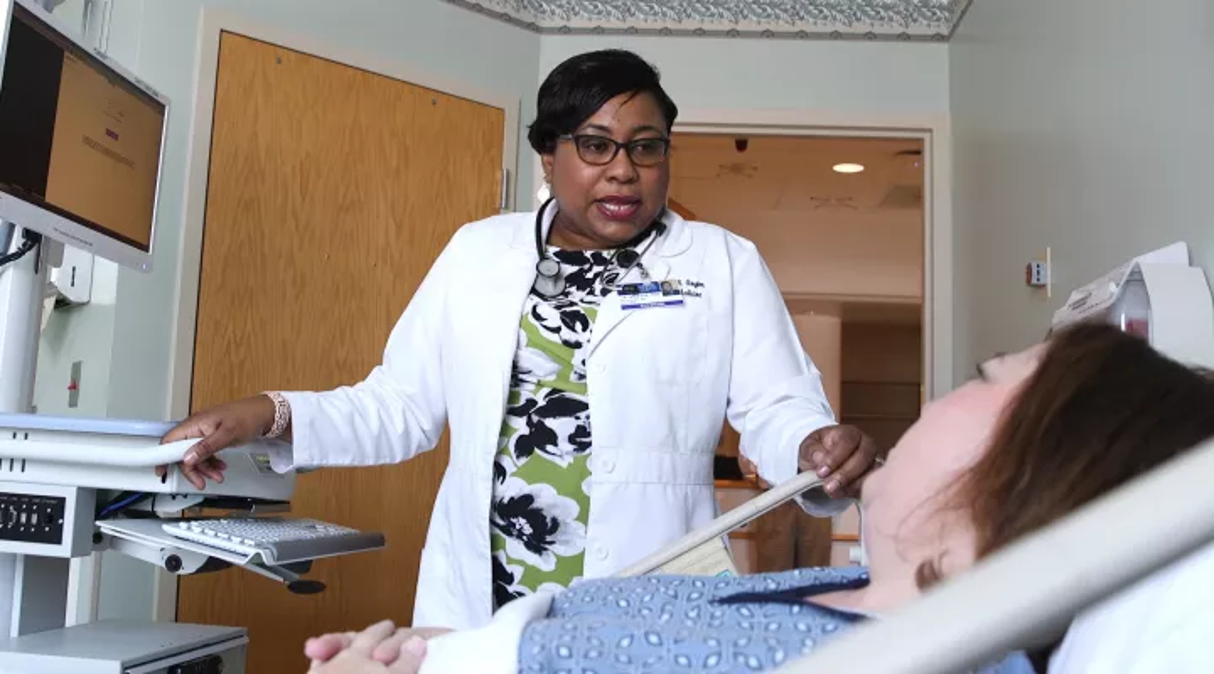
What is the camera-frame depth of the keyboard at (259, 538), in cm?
155.6
